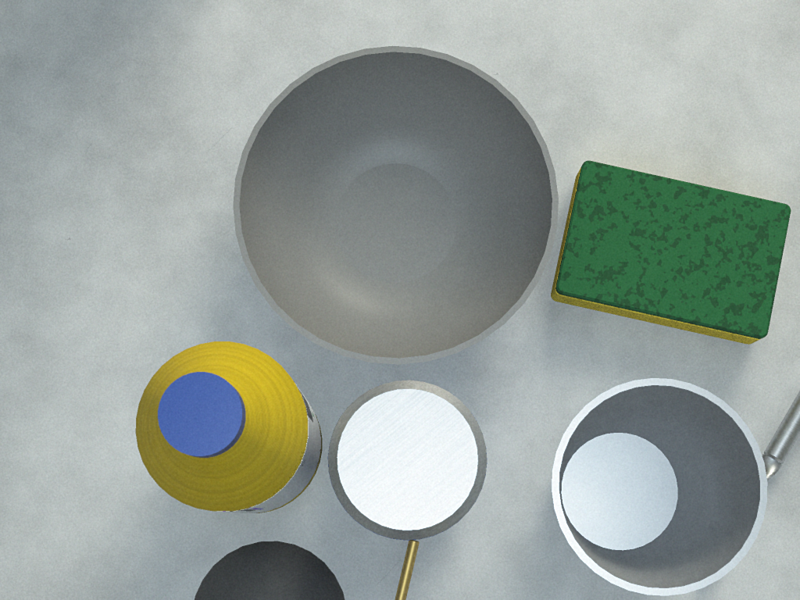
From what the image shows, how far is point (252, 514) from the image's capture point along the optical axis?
71.4cm

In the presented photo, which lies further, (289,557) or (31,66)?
(31,66)

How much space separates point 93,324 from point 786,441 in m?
0.35

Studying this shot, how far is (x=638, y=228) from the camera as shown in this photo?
0.71 meters

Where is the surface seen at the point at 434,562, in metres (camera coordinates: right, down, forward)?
(0.017, 0.129, 0.711)

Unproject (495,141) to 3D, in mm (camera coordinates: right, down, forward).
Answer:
(47, -78, 719)

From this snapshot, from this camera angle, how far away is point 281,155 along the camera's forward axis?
0.71 m

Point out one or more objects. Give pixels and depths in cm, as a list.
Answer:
- sponge (671, 252): 70.6 cm
- bowl (395, 205): 73.4 cm

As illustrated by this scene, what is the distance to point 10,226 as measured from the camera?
2.412 feet

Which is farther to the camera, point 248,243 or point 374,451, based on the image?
point 248,243

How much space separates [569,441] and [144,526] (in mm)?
223

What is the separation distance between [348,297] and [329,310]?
16 mm

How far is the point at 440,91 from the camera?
719mm

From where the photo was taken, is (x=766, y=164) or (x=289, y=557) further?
(x=766, y=164)

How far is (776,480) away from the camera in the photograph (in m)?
0.72

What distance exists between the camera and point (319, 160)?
0.73 m

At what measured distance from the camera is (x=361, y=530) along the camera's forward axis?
2.340ft

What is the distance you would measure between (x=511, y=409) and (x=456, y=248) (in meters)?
0.09
